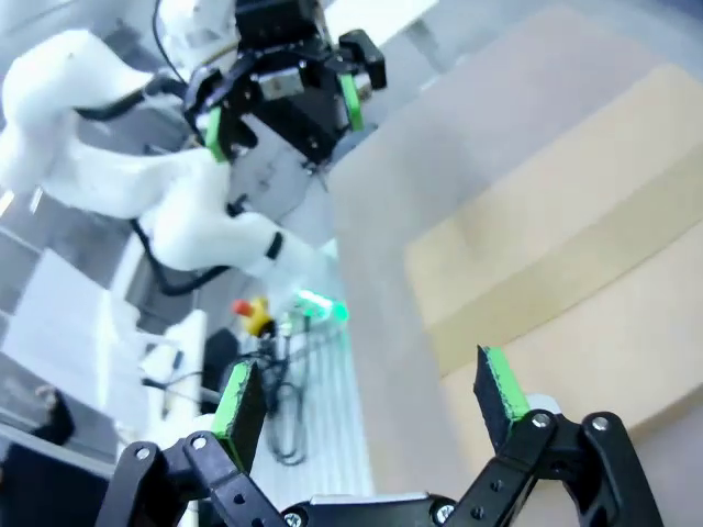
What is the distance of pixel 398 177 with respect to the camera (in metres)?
0.644

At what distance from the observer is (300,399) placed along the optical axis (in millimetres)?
757

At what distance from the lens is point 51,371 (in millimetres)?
621

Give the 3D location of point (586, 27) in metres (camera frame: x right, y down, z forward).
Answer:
(0.381, -0.397, 0.485)

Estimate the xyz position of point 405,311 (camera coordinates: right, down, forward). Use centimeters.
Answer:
(6.8, 5.1, 50.5)

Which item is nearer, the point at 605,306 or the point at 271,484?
the point at 605,306

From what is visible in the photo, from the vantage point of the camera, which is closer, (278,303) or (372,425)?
(372,425)

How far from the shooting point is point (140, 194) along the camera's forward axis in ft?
2.146

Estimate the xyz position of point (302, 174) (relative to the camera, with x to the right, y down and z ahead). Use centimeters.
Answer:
(-35.5, -69.9, 281.2)

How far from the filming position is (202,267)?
627mm

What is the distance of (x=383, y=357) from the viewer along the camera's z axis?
0.493 meters

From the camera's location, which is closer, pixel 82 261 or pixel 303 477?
pixel 303 477

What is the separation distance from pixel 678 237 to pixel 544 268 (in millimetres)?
108

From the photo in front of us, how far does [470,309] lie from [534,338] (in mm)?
63

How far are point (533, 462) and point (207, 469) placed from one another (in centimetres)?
7.8

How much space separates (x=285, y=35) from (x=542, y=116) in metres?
0.375

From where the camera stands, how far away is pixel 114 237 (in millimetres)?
2699

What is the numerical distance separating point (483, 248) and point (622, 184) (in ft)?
0.429

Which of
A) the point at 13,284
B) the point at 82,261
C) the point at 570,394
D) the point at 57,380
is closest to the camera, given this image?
the point at 570,394

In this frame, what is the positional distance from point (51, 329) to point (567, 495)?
0.984m

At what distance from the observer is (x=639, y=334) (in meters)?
0.206

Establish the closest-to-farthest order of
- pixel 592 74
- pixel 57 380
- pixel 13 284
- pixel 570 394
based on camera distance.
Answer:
pixel 570 394, pixel 592 74, pixel 57 380, pixel 13 284

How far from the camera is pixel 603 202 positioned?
0.265m
